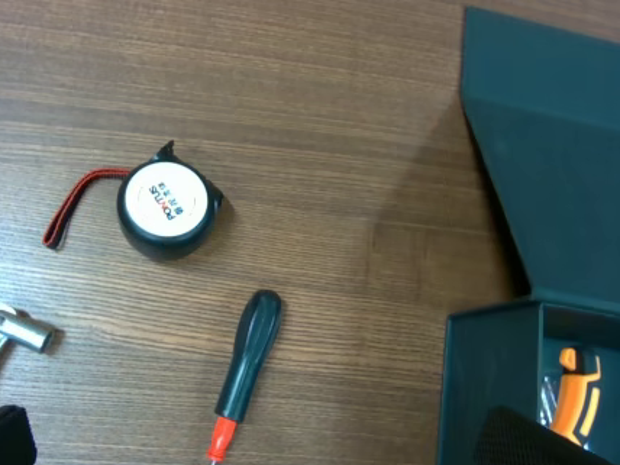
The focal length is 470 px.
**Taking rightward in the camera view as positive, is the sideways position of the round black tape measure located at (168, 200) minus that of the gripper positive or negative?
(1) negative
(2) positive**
(1)

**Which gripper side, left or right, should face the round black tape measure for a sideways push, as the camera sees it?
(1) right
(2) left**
(2)

